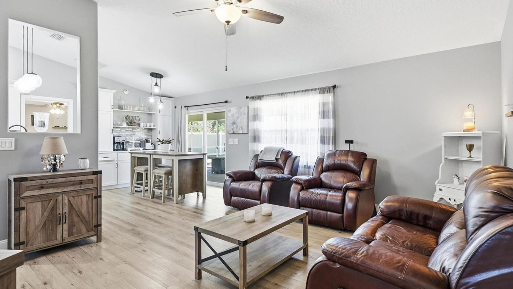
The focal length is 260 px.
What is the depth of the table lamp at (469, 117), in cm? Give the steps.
Opposite edges: (468, 104), (469, 131)
Real size ≈ 35.9 cm
Apparent size = √((469 - 468)² + (131 - 104)²) = 27 px
Depth = focal length · real size / apparent size = 260 · 35.9 / 27 = 345.7 cm
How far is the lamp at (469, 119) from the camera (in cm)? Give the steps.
Opposite edges: (468, 104), (469, 131)
Real size ≈ 35.9 cm
Apparent size = √((469 - 468)² + (131 - 104)²) = 27 px
Depth = focal length · real size / apparent size = 260 · 35.9 / 27 = 345.7 cm
